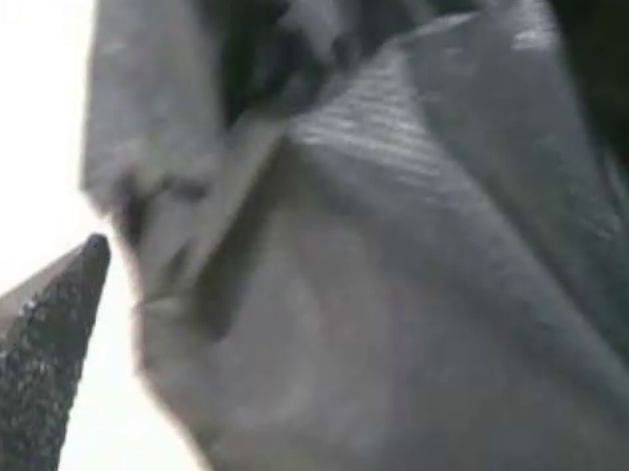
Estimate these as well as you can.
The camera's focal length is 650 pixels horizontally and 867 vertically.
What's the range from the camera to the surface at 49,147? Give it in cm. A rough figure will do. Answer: 25 centimeters.
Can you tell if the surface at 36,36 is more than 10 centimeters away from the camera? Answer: Yes.
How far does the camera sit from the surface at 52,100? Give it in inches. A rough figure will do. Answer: 10 inches.
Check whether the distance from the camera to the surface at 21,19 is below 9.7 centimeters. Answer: No.
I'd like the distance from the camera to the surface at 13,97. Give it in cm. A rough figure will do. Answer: 25 centimeters.
